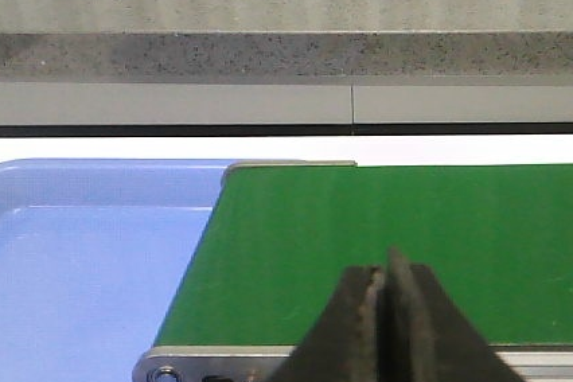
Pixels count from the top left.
how far ahead of the gripper tips is the green conveyor belt at pixel (x=549, y=253) along its axis
(in meters) Round it. Just the number.
0.18
How far sideways must you move the gripper to be aligned with the green conveyor belt at pixel (x=549, y=253), in meters? Round it. Just the number. Count right as positive.
0.08
How far ahead of your fingertips is the blue tray at pixel (x=71, y=250), counting only the way the gripper faces, in meters? Round it. Just the number.
0.29
The blue tray at pixel (x=71, y=250) left of the gripper?
yes
